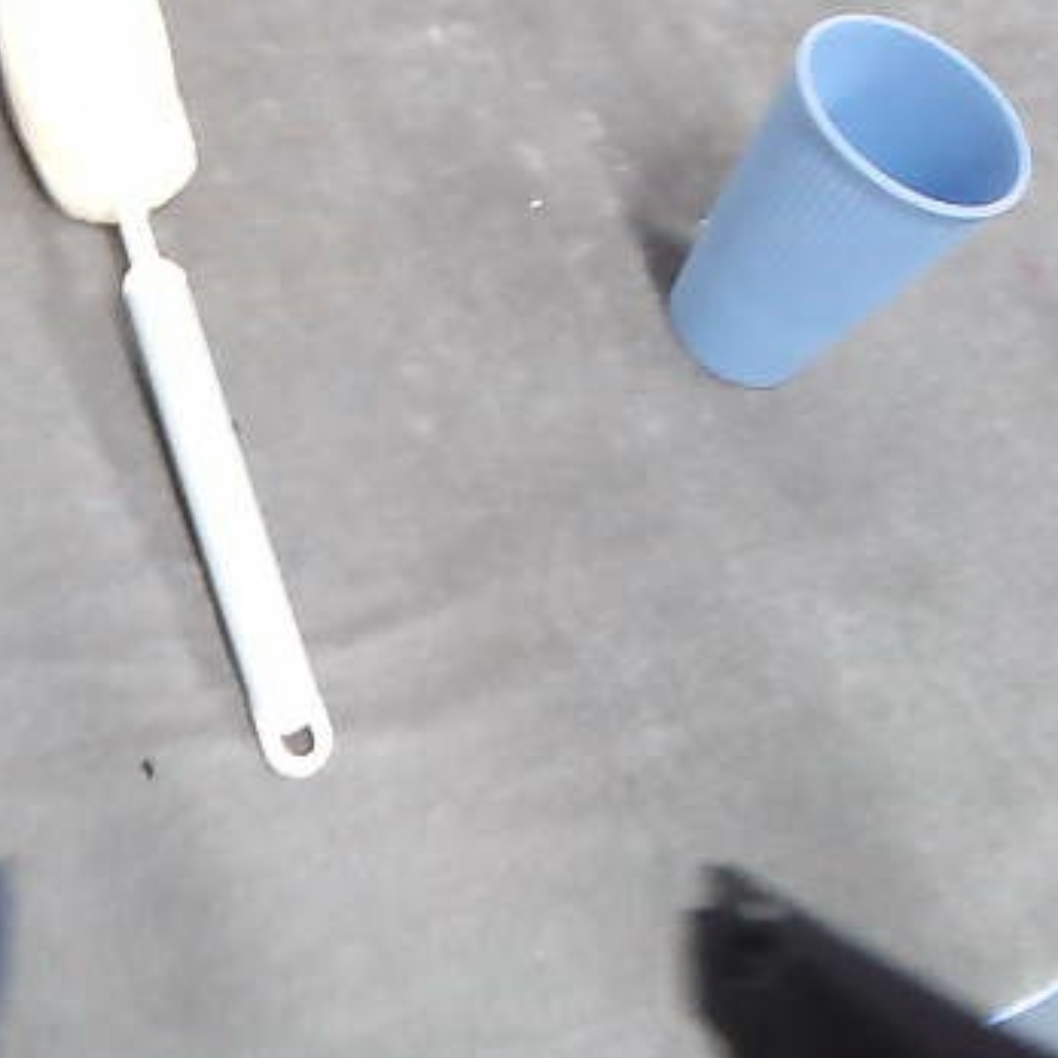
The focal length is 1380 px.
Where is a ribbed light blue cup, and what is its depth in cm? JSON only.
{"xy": [779, 245], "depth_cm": 44.3}
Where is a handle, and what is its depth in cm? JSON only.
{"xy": [285, 702], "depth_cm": 38.4}
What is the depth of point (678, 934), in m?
0.40
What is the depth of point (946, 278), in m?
0.57
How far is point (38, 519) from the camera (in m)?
0.40
